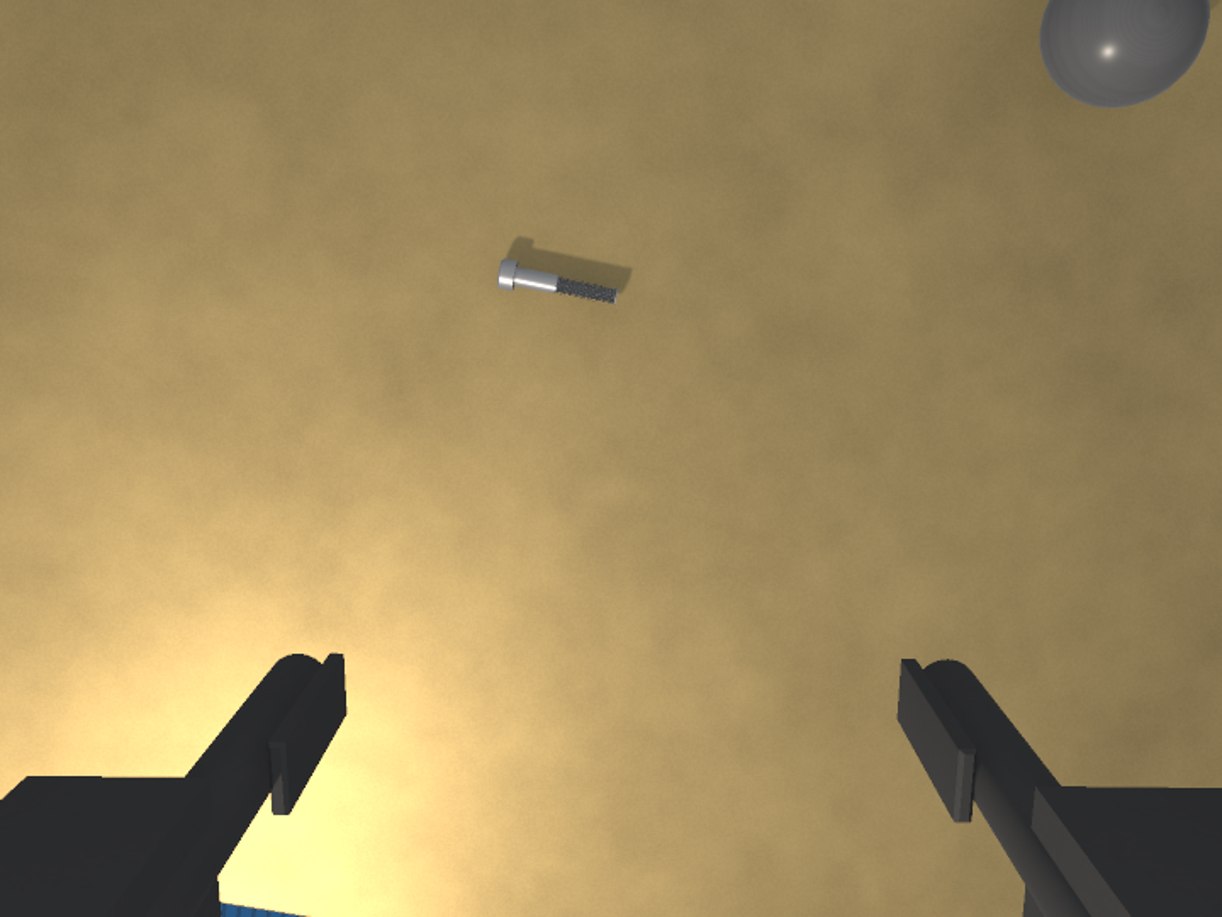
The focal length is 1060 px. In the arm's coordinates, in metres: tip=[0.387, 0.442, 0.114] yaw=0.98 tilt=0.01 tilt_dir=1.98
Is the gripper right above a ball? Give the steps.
Ball: pixel (1121, 46)
Where the gripper would land: (619, 426)
Error right in the image ≈ 0.132 m
Error up in the image ≈ 0.110 m
Image right, in the arm's axes = (cos(yaw), sin(yaw)) = (cos(0.98), sin(0.98)) = (0.557, 0.830)
Image up, in the arm's axes = (-sin(yaw), cos(yaw)) = (-0.830, 0.557)
Move = error right · image right + error up · image up = 0.132 · (0.557, 0.830) + 0.110 · (-0.830, 0.557) = (-0.018, 0.171) m
Goal = tip + move = (0.387, 0.442) + (-0.018, 0.171) = (0.369, 0.613) m
Distance to move = √((-0.018)² + 0.171²) = 0.172 m
Lined up (within 0.02 m)? 0.172 ≥ 0.02, so no
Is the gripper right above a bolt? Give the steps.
Bolt: pixel (550, 282)
Where the gripper would land: (619, 426)
Error right in the image ≈ -0.021 m
Error up in the image ≈ 0.046 m
Image right, in the arm's axes = (cos(yaw), sin(yaw)) = (cos(0.98), sin(0.98)) = (0.557, 0.830)
Image up, in the arm's axes = (-sin(yaw), cos(yaw)) = (-0.830, 0.557)
Move = error right · image right + error up · image up = -0.021 · (0.557, 0.830) + 0.046 · (-0.830, 0.557) = (-0.050, 0.008) m
Goal = tip + move = (0.387, 0.442) + (-0.050, 0.008) = (0.337, 0.450) m
Distance to move = √((-0.050)² + 0.008²) = 0.051 m
Lined up (within 0.02 m)? 0.051 ≥ 0.02, so no
